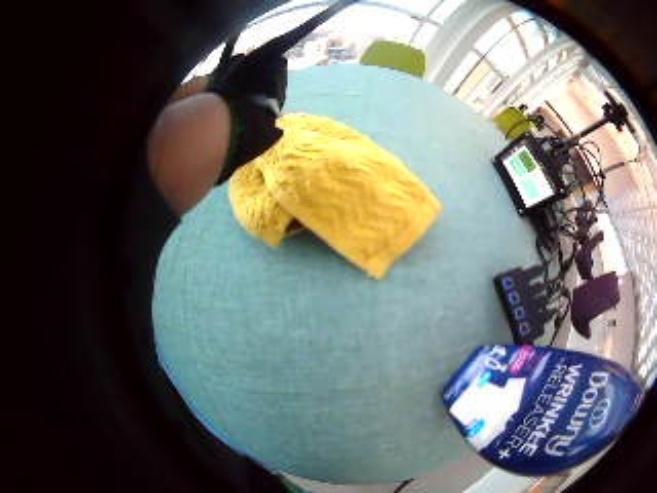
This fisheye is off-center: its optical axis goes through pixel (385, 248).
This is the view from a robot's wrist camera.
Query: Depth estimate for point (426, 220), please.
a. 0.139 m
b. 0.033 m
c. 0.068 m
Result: a
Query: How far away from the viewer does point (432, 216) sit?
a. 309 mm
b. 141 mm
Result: b
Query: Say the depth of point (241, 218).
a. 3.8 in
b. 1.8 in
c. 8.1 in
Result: a
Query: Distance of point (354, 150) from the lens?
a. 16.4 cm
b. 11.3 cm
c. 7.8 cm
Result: b
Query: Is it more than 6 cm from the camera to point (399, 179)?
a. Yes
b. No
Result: a
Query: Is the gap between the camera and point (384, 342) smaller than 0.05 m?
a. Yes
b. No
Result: b
